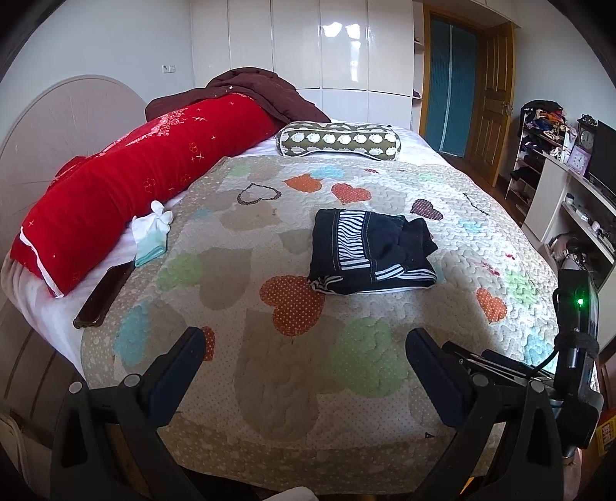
Depth to the point at (x=295, y=444), please. (in centimetres) 17.6 cm
Could you check which is nearer to the camera, the pants near (x=371, y=253) or the point at (x=332, y=439)? the point at (x=332, y=439)
Guess how far the point at (x=489, y=205) is from the lens. (in centimetres) 44.8 cm
For this image, is the camera closer to the point at (x=212, y=432) or not, when compared with the point at (x=150, y=177)? yes
depth of the point at (x=317, y=193)
(in centimetres) 50.2 cm
Give me the range from the camera to the point at (x=481, y=315). (in centimetres) 24.4 cm
